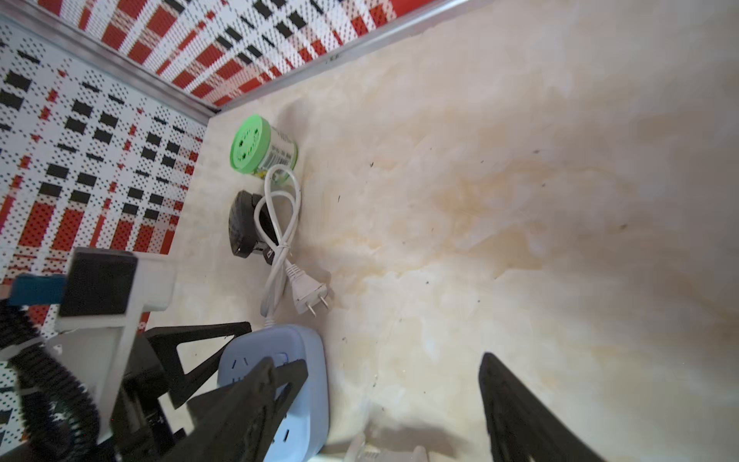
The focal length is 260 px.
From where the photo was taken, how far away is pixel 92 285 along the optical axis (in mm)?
133

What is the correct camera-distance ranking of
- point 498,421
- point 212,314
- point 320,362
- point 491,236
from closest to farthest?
point 498,421 < point 491,236 < point 320,362 < point 212,314

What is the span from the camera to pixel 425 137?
0.744 feet

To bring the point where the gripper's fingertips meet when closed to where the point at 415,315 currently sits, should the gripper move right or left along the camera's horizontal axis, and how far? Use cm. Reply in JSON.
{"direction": "right", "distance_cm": 3.2}

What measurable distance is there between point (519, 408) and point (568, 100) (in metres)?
0.181

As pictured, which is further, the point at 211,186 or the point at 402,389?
the point at 211,186

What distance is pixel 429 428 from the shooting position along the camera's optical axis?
17.0 cm

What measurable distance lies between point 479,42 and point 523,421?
0.251 metres

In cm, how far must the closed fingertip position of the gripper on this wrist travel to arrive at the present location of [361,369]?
12.8

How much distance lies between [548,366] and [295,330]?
0.181 metres

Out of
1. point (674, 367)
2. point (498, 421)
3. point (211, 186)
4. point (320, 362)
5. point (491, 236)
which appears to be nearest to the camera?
point (498, 421)

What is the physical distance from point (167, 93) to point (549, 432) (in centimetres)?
72.3

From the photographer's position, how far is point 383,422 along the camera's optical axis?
0.188 metres

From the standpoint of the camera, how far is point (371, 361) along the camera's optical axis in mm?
205

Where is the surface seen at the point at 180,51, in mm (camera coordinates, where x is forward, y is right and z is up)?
(442, -333, 280)

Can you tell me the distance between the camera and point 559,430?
6.1cm

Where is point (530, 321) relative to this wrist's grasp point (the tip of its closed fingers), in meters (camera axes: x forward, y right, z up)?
(0.059, 0.093, -0.003)

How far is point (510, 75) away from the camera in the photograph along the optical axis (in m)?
0.196

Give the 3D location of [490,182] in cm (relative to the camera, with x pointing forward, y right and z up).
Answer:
(18.5, 8.3, 2.9)

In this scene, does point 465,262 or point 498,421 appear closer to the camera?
point 498,421

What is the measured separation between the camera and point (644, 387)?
0.399 feet

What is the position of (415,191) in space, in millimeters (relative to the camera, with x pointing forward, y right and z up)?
(219, 35, 26)

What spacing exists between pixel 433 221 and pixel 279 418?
0.171 meters

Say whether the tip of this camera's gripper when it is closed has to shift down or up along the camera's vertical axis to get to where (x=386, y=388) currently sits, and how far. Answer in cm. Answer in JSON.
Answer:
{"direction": "down", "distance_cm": 6.4}

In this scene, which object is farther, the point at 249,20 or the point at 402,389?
the point at 249,20

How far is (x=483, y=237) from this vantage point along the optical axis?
0.179 metres

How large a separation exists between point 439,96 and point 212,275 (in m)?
0.384
